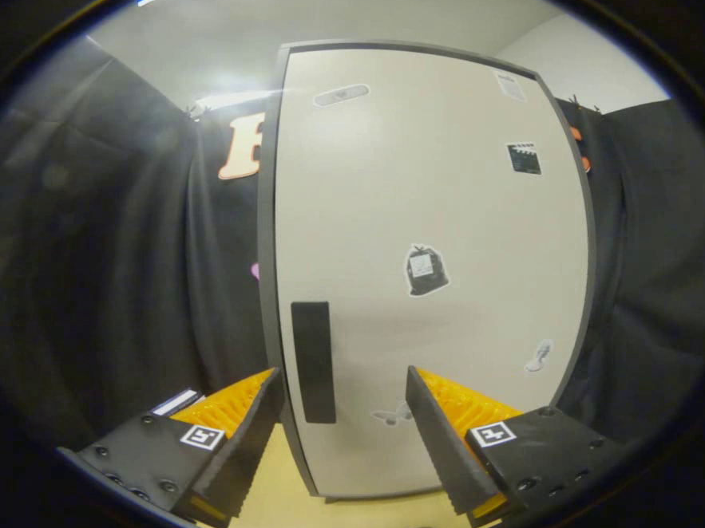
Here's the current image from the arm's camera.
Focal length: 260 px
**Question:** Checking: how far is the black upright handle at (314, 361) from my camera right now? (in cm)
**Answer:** 18.4 cm.

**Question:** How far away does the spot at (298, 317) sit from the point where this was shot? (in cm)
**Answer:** 17.7 cm.

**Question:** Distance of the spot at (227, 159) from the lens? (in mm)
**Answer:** 744 mm.

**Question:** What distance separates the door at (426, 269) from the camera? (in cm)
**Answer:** 20.4 cm.

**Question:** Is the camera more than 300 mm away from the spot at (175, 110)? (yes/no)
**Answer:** Yes.

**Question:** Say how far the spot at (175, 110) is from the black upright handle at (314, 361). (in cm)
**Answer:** 106.8 cm.

